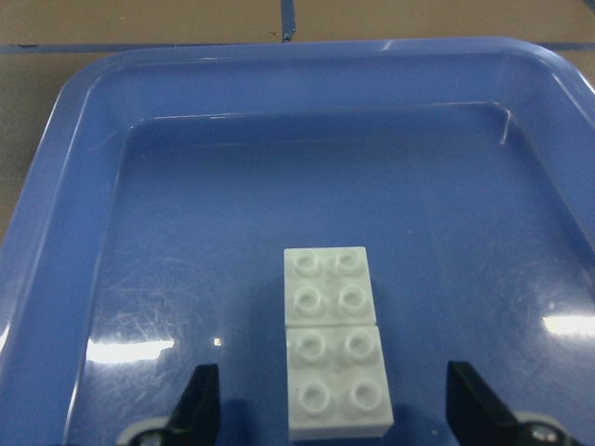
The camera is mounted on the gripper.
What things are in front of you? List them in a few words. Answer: Two pale studded blocks, a blue tray, gripper fingers
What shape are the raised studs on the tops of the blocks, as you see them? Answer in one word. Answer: Round
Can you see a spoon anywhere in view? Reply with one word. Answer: No
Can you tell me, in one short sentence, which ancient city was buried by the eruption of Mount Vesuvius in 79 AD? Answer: Pompeii was buried by the eruption of Mount Vesuvius in 79 AD.
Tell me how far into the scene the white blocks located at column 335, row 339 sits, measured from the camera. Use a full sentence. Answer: The camera depth at the white blocks located at column 335, row 339 is 14.8 cm.
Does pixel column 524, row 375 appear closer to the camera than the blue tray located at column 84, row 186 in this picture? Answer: yes
